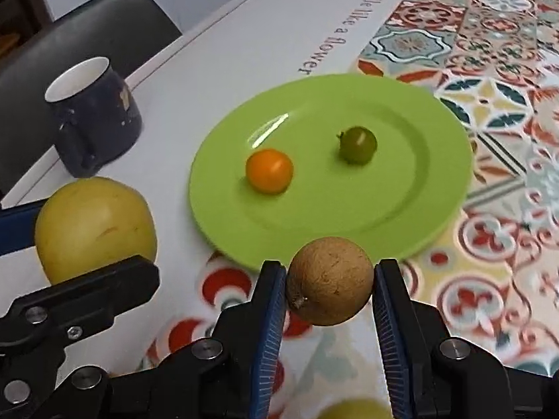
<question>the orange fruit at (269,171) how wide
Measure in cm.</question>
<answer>The orange fruit at (269,171): about 3 cm.</answer>
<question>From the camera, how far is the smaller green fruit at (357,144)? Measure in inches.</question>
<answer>Maybe 12 in.</answer>
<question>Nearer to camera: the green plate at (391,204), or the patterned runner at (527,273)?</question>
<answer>The patterned runner is closer to the camera.</answer>
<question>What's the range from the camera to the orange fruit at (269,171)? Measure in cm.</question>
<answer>The orange fruit at (269,171) sits about 29 cm away.</answer>
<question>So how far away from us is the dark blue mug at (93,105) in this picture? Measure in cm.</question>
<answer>It's about 33 cm away.</answer>
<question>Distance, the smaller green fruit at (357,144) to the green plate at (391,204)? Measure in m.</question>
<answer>About 0.05 m apart.</answer>
